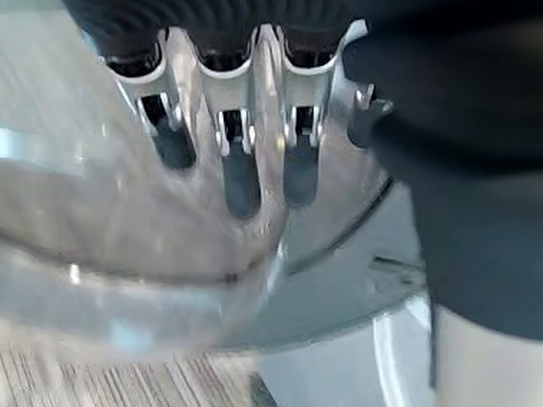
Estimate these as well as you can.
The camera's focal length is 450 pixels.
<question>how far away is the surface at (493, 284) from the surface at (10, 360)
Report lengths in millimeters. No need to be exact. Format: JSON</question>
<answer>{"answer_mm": 543}</answer>
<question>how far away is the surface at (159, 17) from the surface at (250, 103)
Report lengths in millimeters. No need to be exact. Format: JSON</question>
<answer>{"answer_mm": 74}</answer>
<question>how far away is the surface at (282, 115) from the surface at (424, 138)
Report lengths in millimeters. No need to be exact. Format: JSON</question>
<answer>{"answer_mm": 113}</answer>
